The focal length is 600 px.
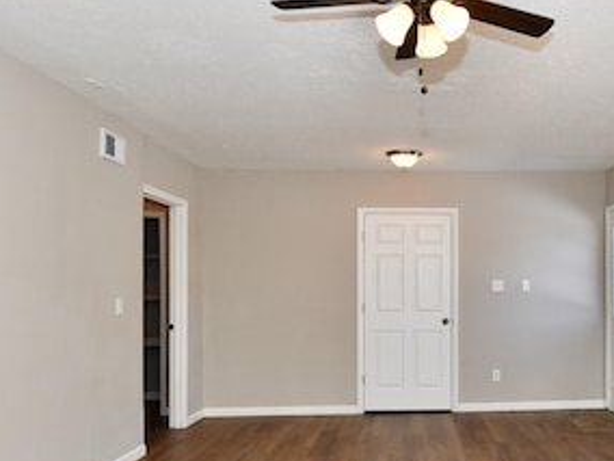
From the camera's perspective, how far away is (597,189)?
225 inches

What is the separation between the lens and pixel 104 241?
173 inches

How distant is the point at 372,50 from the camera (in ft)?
10.4

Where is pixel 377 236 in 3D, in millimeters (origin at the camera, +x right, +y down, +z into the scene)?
(734, 79, 6049)

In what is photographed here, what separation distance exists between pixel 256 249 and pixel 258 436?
1.85 metres

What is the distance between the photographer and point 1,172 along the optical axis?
11.3 feet

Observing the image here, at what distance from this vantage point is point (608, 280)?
5521 mm

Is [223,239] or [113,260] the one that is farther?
[223,239]

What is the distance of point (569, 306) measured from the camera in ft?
18.5

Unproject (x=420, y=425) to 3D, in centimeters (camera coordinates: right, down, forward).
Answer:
(104, 179, 528)

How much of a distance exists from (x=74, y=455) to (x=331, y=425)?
227 cm

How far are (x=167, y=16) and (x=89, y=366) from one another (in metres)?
2.28

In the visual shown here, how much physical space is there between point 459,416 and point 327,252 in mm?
2075

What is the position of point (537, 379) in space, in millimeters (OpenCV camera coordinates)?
(2317, 1505, 5631)

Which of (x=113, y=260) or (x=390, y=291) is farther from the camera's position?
(x=390, y=291)

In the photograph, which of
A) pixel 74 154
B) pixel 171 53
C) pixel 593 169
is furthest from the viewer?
pixel 593 169

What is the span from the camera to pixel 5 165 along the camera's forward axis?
3.49 metres

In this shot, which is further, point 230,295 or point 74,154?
point 230,295

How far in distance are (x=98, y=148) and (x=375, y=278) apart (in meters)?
2.74

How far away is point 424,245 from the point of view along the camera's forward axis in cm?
596

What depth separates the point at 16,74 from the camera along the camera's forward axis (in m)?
3.62

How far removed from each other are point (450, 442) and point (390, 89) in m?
2.78

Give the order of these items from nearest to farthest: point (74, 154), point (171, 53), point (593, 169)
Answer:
point (171, 53) → point (74, 154) → point (593, 169)
